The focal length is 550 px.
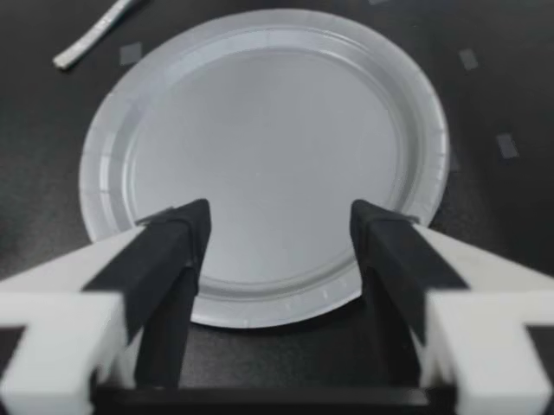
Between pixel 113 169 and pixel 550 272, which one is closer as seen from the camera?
pixel 550 272

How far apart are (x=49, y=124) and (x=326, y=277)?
0.853ft

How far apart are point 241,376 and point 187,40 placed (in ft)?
0.89

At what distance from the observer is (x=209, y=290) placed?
348 millimetres

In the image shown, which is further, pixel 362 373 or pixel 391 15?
pixel 391 15

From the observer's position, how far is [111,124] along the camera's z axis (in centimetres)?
41.6

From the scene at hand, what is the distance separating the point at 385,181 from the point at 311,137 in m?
0.06

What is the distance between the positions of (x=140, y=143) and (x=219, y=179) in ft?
0.24

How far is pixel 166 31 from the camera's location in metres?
0.47

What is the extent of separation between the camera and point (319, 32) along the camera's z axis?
1.407 ft

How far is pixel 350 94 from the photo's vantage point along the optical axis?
0.40 meters

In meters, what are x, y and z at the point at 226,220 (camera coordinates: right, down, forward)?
(-0.032, 0.003, 0.369)

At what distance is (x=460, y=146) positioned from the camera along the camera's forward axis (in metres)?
0.37

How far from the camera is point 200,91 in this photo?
1.399 ft

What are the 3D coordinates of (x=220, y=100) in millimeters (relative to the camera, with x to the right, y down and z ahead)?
(-41, -87, 418)

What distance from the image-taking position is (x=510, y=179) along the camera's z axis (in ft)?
1.15

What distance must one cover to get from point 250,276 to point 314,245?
0.04 metres

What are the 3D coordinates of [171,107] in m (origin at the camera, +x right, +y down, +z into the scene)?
(-0.079, -0.083, 0.424)

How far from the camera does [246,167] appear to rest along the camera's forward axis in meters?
0.39

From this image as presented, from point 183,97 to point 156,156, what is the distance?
2.18 inches
